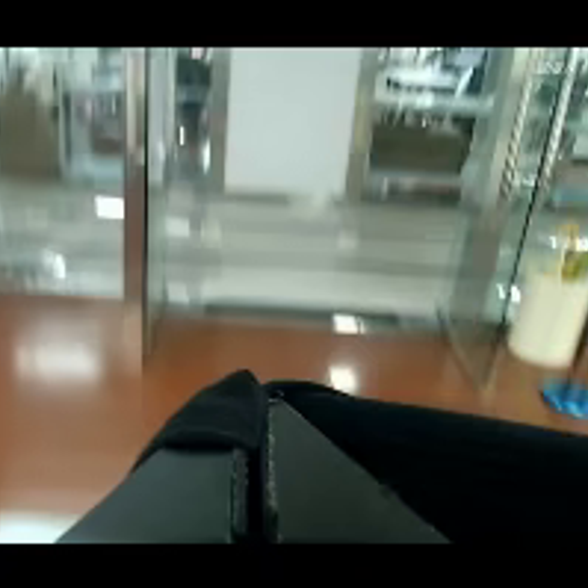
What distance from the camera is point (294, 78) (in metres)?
1.018

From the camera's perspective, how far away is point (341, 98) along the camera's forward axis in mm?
1039

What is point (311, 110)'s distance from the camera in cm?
104.2

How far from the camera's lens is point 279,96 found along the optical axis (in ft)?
3.368

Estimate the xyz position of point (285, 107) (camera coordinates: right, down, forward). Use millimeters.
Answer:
(-13, -270, 1036)

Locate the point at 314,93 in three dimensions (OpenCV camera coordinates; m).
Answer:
(0.030, -0.290, 1.031)

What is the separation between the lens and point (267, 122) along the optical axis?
104.3cm

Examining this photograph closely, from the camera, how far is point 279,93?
102.5 cm

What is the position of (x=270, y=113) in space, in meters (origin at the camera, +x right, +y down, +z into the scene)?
(-0.034, -0.262, 1.036)

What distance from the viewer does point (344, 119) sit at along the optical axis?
105.3 centimetres

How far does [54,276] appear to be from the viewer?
1.123 m

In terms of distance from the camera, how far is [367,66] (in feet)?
3.357
